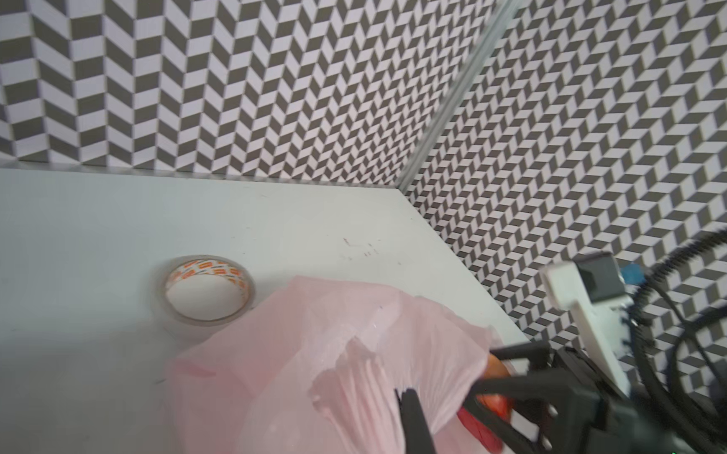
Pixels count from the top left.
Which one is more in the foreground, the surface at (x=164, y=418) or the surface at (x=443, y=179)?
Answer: the surface at (x=164, y=418)
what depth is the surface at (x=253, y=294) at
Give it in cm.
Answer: 33.9 cm
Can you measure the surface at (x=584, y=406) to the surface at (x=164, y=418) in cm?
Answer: 32.1 cm
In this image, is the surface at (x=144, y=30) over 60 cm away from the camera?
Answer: no
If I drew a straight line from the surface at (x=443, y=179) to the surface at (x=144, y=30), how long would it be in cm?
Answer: 63.0 cm
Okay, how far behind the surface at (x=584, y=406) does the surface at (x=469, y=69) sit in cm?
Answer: 51.1 cm
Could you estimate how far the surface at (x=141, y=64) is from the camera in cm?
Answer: 36.6 cm
